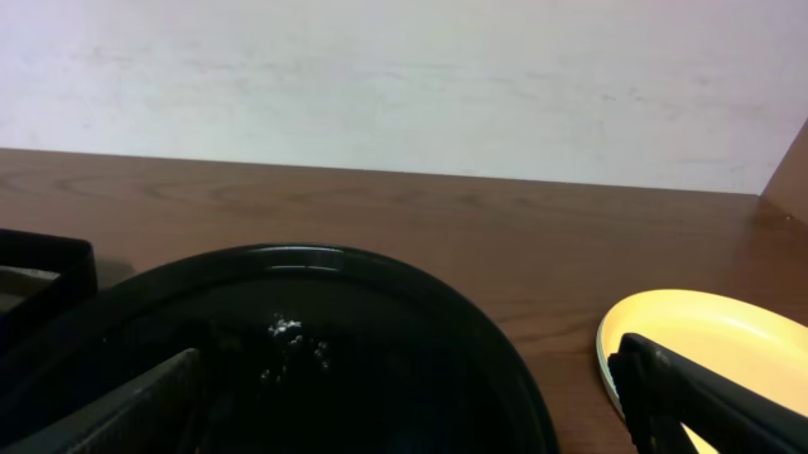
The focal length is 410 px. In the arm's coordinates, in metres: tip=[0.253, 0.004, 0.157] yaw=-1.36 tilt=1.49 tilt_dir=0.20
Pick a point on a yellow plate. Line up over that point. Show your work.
Yellow plate: pixel (725, 333)
Where the gripper would land: below the image
Offset right in the image: about 0.283 m
Offset up in the image: about 0.189 m
Image right, in the arm's axes = (cos(yaw), sin(yaw)) = (cos(-1.36), sin(-1.36)) = (0.209, -0.978)
Image up, in the arm's axes = (-sin(yaw), cos(yaw)) = (0.978, 0.209)
Move = offset right * image right + offset up * image up = 0.283 * (0.209, -0.978) + 0.189 * (0.978, 0.209) = (0.244, -0.237) m
Goal = tip + move = (0.253, 0.004) + (0.244, -0.237) = (0.497, -0.233) m
Distance to move = sqrt(0.244^2 + (-0.237)^2) = 0.340 m
Lined up before the move (within 0.02 m)? 0.340 >= 0.02, so no
